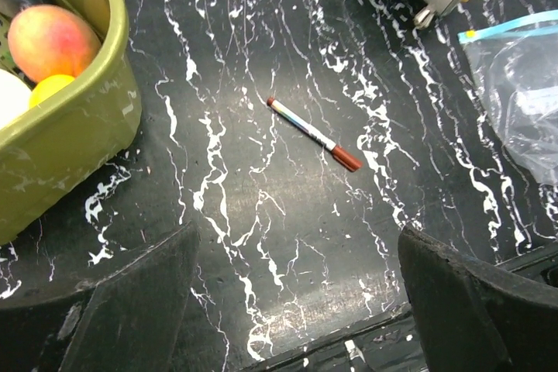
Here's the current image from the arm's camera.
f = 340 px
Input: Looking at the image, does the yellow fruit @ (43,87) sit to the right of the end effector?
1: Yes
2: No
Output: 2
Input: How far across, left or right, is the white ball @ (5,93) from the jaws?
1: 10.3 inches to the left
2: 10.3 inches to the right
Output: 1
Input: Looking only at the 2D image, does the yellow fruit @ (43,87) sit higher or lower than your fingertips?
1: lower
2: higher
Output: 2
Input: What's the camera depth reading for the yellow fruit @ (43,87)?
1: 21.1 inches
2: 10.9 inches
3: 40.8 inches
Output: 2
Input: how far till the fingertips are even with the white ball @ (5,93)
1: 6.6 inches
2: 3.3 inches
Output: 1
